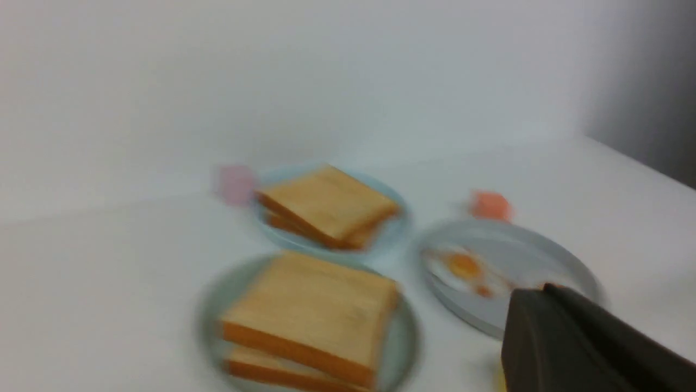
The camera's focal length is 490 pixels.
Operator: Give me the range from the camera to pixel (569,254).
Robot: Around 22.4in
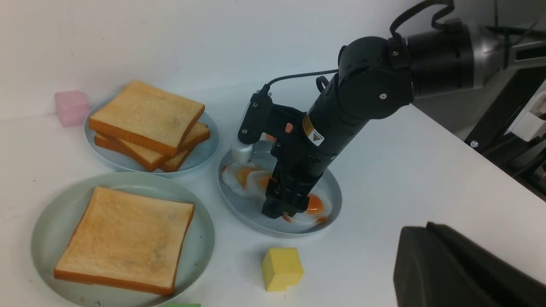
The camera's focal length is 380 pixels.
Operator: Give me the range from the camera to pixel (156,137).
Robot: Around 20.2in
